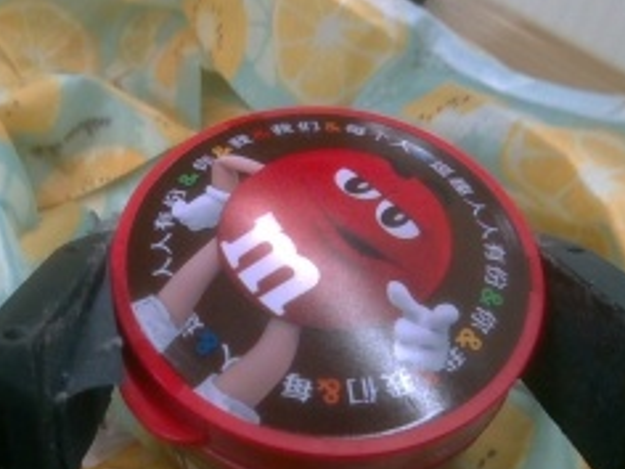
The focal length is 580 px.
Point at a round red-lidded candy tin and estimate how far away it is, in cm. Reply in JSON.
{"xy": [329, 298], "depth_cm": 8.0}
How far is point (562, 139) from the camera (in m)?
0.134
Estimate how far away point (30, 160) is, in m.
0.202
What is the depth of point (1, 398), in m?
0.065
